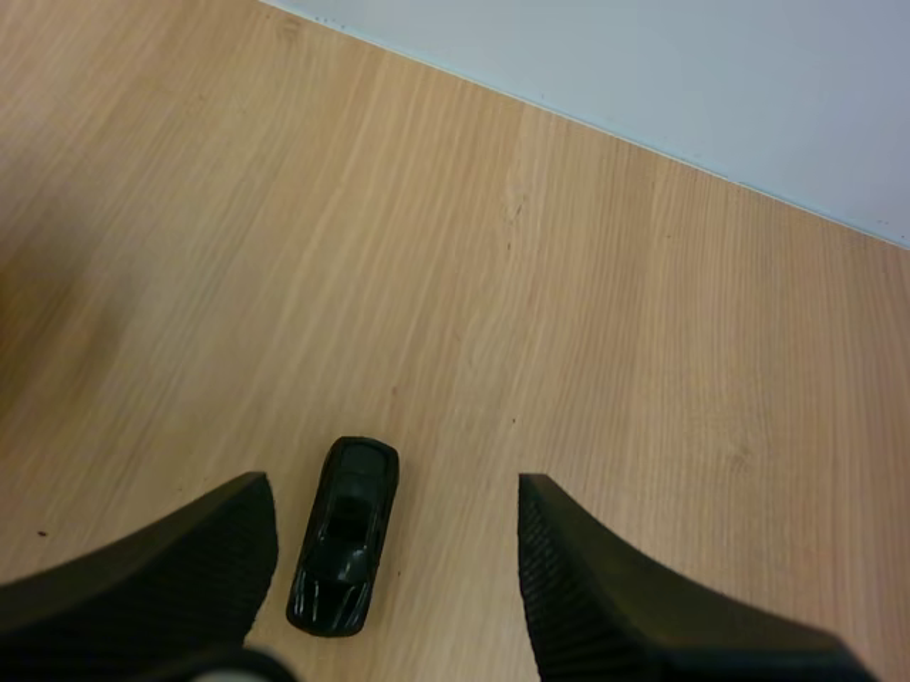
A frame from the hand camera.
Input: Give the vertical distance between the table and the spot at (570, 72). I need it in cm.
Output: Its height is 2.6 cm.
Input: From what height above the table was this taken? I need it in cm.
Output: The camera is at 22.1 cm.
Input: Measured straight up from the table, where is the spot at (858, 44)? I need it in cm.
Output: It's 8.9 cm up.
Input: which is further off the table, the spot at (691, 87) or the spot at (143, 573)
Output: It's the spot at (143, 573).
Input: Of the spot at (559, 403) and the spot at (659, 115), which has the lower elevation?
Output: The spot at (559, 403) is lower.
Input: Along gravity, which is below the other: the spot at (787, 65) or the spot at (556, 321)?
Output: The spot at (556, 321) is lower.
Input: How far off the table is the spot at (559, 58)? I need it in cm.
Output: It's 3.1 cm up.
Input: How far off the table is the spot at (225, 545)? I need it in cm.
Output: Its height is 10.7 cm.
